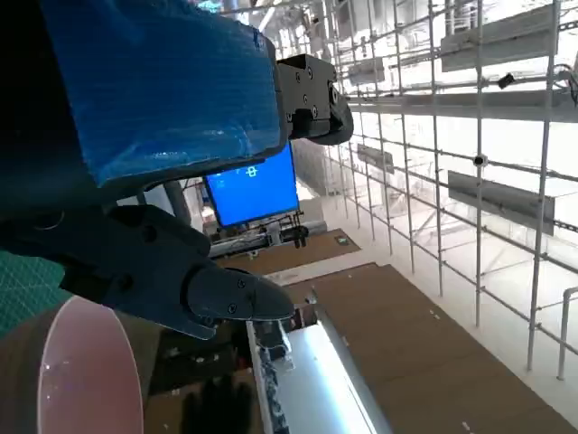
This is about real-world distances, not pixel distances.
[INFO] dist pixel (559,270) to pixel (531,161): 0.81 m
[INFO] camera-to-pixel (531,161) distance: 2.50 m
[INFO] measured depth of pixel (524,132): 2.50 m
[INFO] viewer distance to pixel (489,226): 3.07 m
[INFO] pixel (527,88) depth estimate: 2.34 m
[INFO] more distant of pixel (559,270) / pixel (501,277): pixel (501,277)
